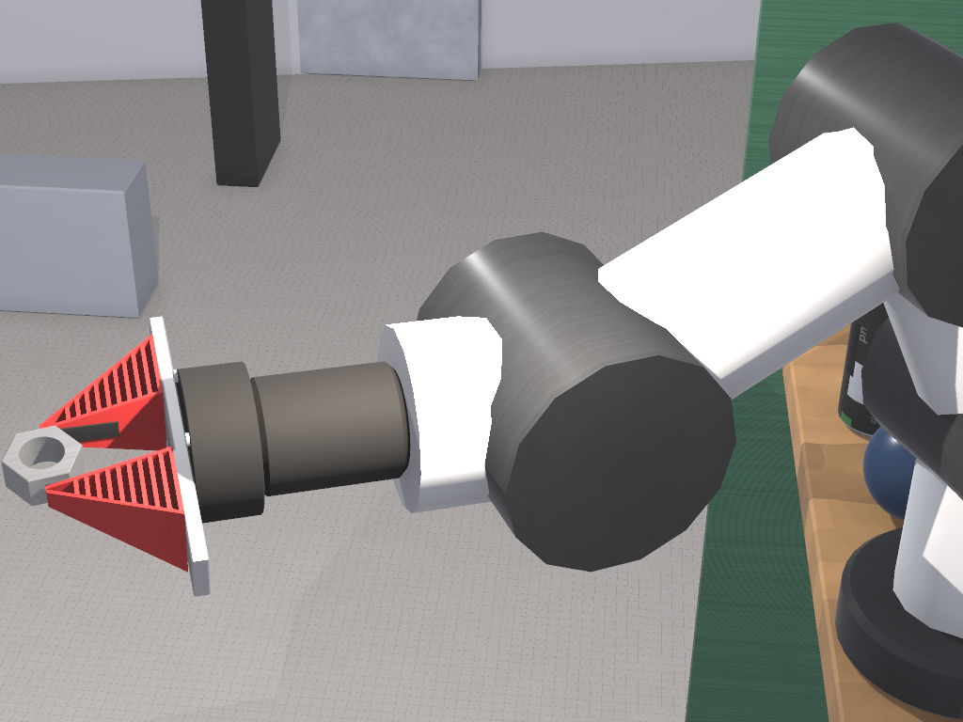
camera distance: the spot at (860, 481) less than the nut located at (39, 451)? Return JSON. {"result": false}
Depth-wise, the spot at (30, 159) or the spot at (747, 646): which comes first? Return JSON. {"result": "spot at (747, 646)"}
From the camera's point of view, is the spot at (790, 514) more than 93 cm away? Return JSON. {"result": true}
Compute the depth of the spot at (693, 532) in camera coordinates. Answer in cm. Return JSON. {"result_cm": 234}
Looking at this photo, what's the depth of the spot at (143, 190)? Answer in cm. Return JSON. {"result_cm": 283}
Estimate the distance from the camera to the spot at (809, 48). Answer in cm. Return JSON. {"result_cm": 138}
